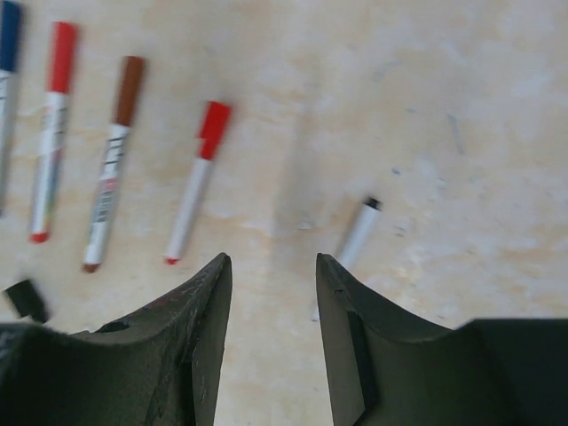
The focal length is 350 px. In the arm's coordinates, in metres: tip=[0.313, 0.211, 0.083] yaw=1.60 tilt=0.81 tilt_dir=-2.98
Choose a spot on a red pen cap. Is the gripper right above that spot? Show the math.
Red pen cap: pixel (217, 115)
Going straight down, the gripper lands at: (292, 240)
Offset right in the picture ≈ -0.042 m
Offset up in the picture ≈ 0.073 m
Picture right, in the arm's axes = (cos(yaw), sin(yaw)) = (cos(1.60), sin(1.60)) = (-0.029, 1.000)
Picture up, in the arm's axes = (-sin(yaw), cos(yaw)) = (-1.000, -0.029)
Move = offset right × picture right + offset up × picture up = -0.042 × (-0.029, 1.000) + 0.073 × (-1.000, -0.029) = (-0.072, -0.044) m
New position = tip + move = (0.313, 0.211) + (-0.072, -0.044) = (0.241, 0.167) m
Distance to move = √((-0.072)² + (-0.044)²) = 0.084 m
Lined up (within 0.02 m)? 0.084 ≥ 0.02, so no
